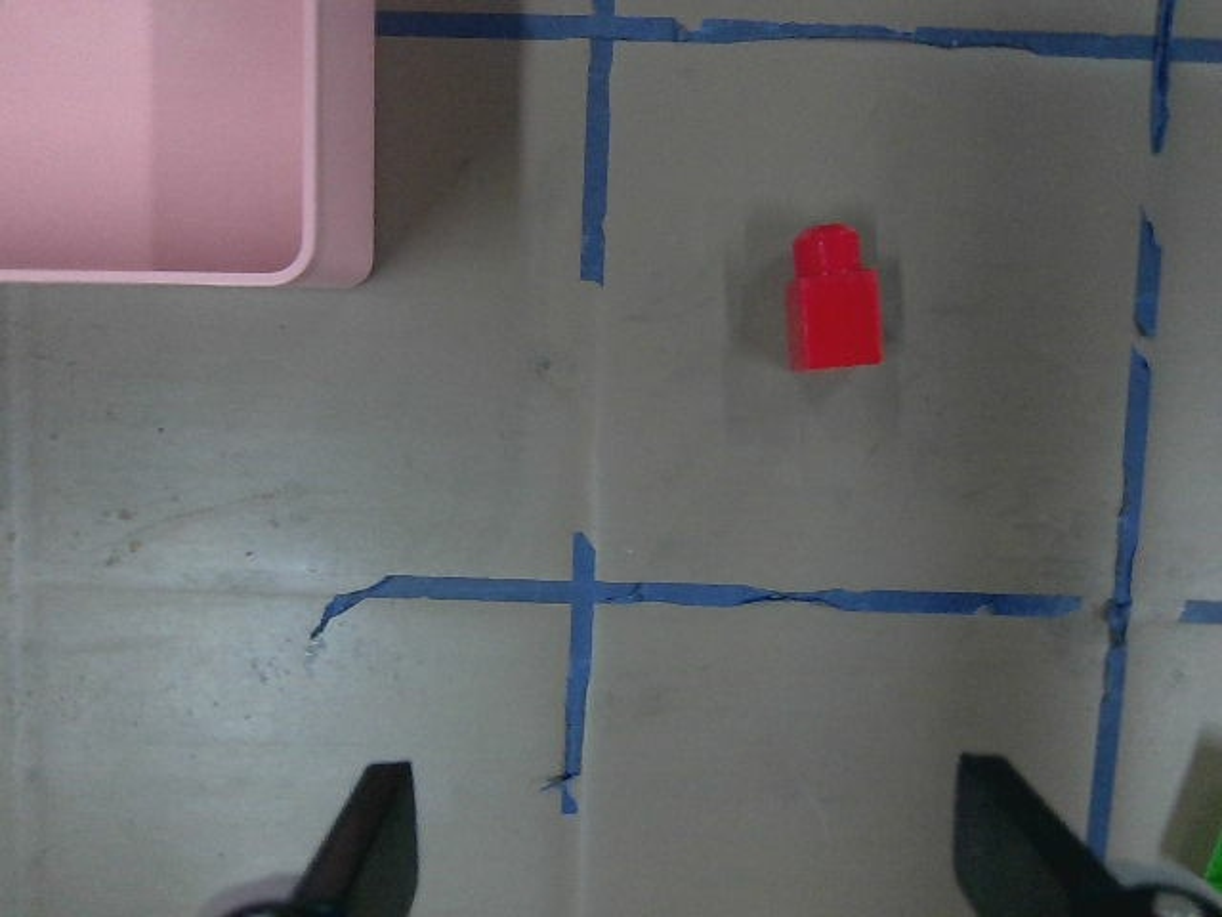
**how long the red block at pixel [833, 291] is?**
56 mm

